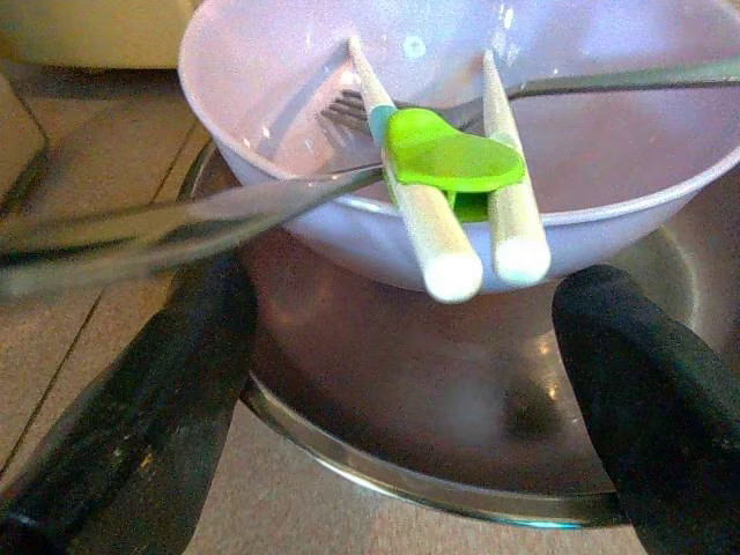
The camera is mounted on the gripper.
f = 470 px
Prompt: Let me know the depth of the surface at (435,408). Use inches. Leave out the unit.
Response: 4.6

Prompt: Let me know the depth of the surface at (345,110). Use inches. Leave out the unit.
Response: 6.4

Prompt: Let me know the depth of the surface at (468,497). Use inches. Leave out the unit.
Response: 3.0

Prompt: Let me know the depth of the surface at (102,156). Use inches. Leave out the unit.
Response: 7.8

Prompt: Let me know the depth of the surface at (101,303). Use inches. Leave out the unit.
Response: 6.0

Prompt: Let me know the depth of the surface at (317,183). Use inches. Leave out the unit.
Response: 3.2

